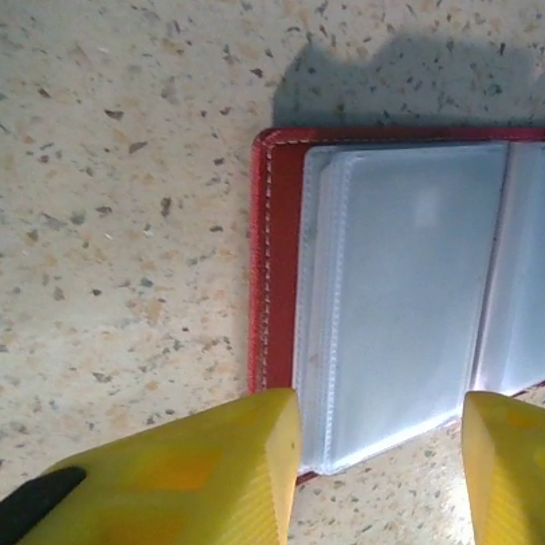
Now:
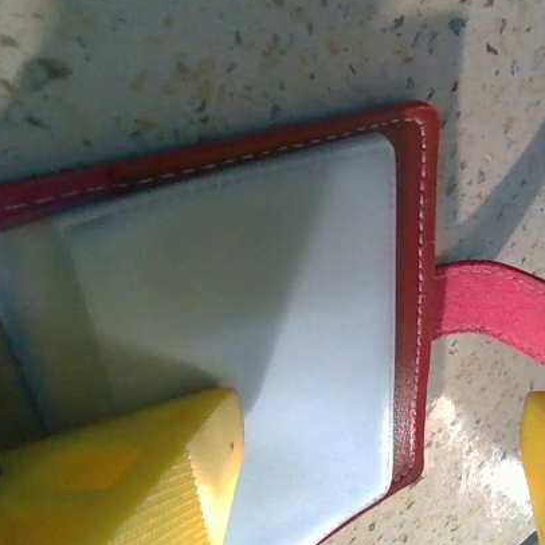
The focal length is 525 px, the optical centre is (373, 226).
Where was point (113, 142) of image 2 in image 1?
[504, 124]
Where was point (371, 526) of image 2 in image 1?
hidden
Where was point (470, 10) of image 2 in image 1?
out of view
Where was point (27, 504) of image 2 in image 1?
on the gripper
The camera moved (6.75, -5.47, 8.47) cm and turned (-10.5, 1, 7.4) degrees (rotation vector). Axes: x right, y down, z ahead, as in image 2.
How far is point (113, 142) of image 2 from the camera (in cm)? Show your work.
Same point in image 1: (504, 124)
Lens distortion: small
Corrected for the turn = (504, 124) rotated by (10.5, -1, -7.4) degrees = (480, 3)
Shift in x = 480 − 113 = 367 px
Pixels from centre = 480 − 373 = 107 px
Depth = (focal length × move right − pixels from centre × move ahead) / shift = (525 × 6.75 − 107 × 8.47) / 367 = (3543.75 − 906.29) / 367 = 2637.46 / 367 = 7.2 cm
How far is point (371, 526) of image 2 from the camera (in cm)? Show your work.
Same point in image 1: hidden, so can't triangulate
Estimated depth ≈ 15.2 cm
